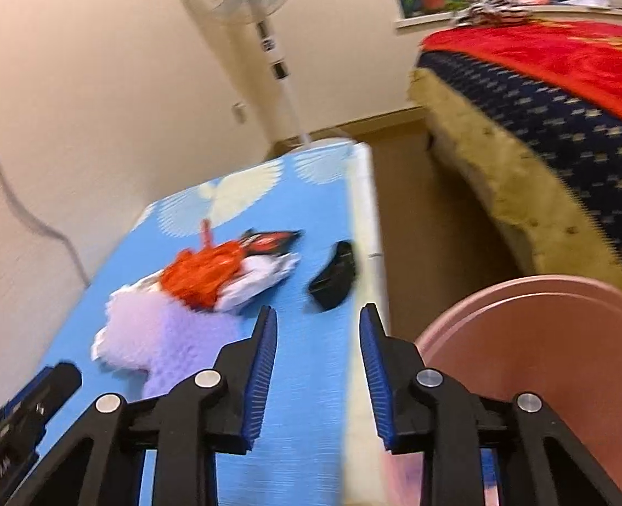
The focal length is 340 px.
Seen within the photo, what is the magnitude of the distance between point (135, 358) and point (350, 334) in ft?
0.59

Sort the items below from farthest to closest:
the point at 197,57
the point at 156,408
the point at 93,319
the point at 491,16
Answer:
the point at 197,57, the point at 491,16, the point at 93,319, the point at 156,408

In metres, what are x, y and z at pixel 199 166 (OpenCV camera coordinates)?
(-0.337, -0.258, 0.958)

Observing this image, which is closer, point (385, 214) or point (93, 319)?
point (93, 319)

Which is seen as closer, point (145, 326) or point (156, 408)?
point (156, 408)

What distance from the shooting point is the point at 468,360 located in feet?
0.88

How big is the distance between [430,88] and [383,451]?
95.4cm

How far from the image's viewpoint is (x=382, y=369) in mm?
86

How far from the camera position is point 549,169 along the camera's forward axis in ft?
1.04

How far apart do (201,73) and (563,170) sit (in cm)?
113.8

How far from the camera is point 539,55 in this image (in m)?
0.34

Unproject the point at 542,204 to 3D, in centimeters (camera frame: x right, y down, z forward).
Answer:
(29.6, -5.8, 35.4)

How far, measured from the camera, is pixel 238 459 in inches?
8.16

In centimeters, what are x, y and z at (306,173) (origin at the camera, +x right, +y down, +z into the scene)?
(-0.8, -12.8, 53.3)

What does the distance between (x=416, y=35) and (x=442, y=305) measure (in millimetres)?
1256

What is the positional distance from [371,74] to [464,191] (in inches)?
30.40

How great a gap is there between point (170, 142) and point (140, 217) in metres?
0.27

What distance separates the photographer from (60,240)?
45.3 cm

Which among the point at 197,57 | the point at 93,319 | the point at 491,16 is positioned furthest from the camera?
the point at 197,57

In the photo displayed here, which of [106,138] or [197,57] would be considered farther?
[197,57]

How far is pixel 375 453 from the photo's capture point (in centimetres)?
18.6

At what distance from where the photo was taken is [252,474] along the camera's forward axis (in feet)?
0.64

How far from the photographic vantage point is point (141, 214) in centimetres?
67.6
